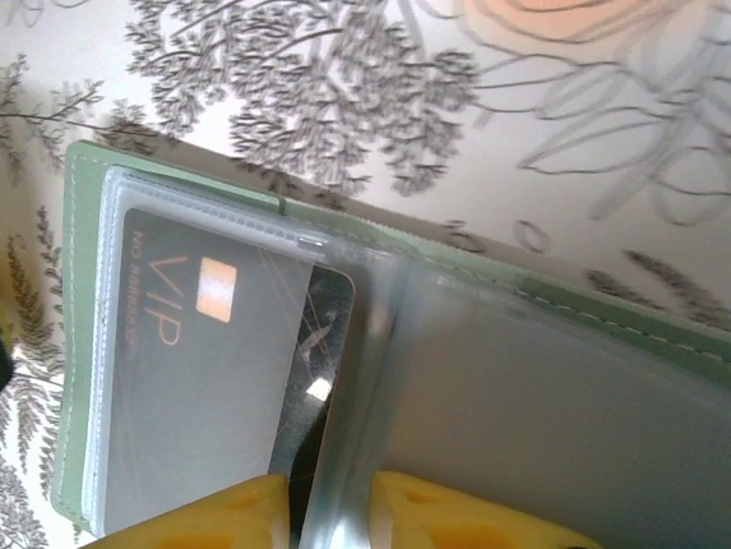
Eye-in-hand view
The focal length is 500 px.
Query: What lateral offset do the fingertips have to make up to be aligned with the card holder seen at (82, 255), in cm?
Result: Left by 6.5cm.
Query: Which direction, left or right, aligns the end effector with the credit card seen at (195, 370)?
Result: Left.
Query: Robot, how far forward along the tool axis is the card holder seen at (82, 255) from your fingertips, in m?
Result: 0.054m.
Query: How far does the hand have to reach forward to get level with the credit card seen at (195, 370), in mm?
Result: 25mm.
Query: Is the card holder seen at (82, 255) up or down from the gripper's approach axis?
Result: Up.
